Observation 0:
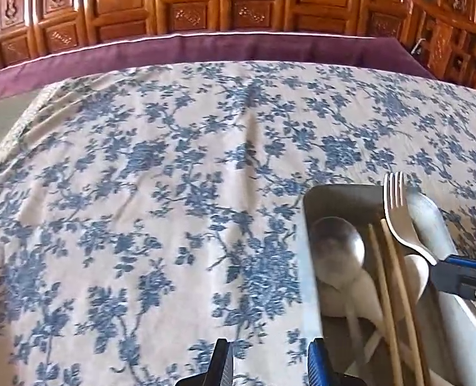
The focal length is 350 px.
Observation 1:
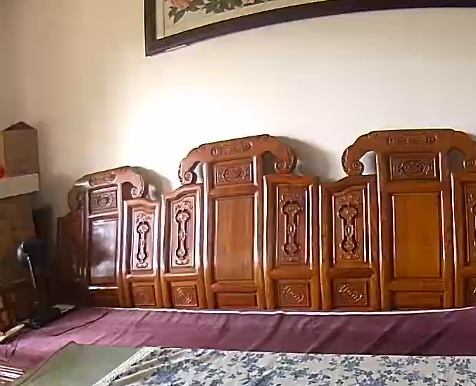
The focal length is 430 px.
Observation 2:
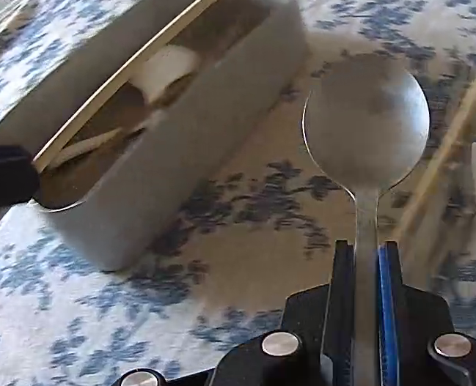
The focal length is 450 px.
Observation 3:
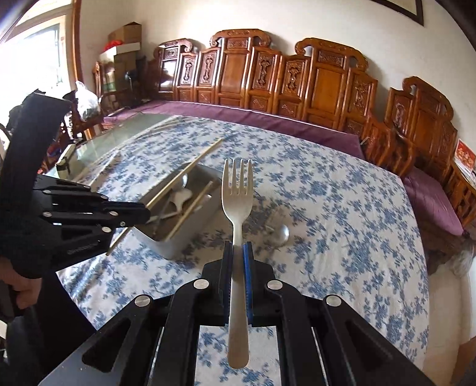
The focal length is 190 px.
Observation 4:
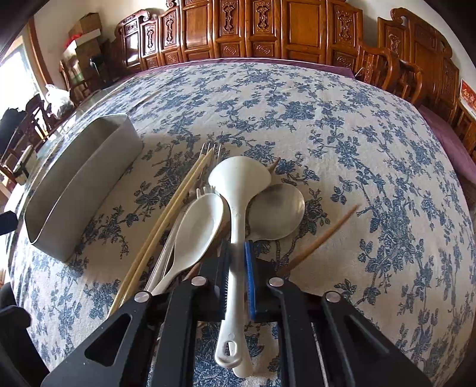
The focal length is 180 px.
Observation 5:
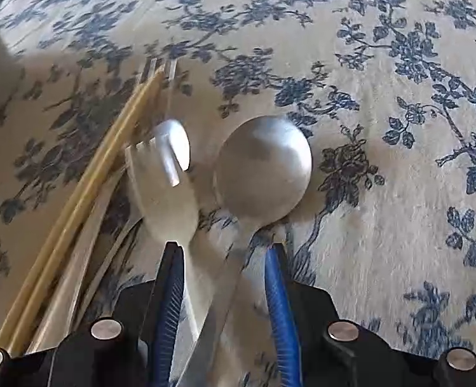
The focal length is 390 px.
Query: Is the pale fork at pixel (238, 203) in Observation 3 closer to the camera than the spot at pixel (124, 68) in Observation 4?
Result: Yes
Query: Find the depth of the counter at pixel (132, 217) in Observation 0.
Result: 32 centimetres
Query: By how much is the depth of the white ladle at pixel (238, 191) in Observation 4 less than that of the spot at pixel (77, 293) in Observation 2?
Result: 9 centimetres
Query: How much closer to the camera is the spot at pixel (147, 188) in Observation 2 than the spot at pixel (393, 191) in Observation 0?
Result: 6 centimetres
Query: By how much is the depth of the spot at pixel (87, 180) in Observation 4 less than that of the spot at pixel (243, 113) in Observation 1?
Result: 165 centimetres
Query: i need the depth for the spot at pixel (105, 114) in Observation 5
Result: 21 centimetres
